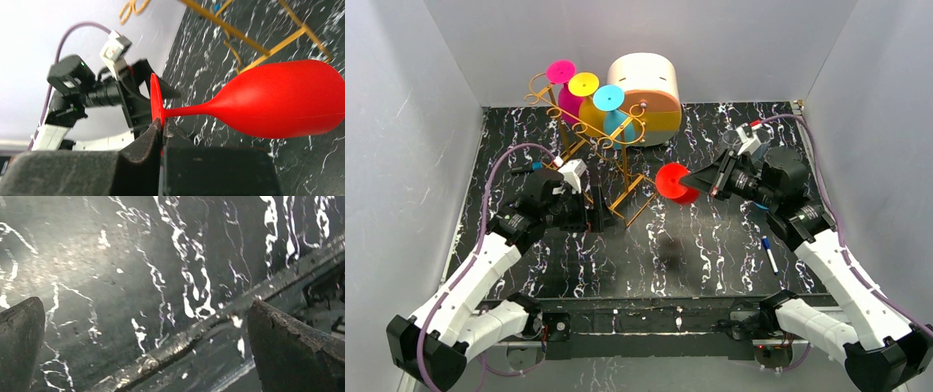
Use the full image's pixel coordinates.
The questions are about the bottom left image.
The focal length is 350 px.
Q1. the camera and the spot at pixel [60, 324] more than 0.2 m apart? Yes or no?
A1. yes

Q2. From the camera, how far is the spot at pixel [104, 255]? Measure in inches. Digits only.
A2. 12.4

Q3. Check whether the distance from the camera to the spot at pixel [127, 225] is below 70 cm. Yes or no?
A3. yes

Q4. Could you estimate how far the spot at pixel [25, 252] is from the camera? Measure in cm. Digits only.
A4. 27.4

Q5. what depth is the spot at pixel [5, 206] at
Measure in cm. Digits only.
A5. 25.8

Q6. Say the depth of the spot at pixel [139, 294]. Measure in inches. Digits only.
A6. 13.7

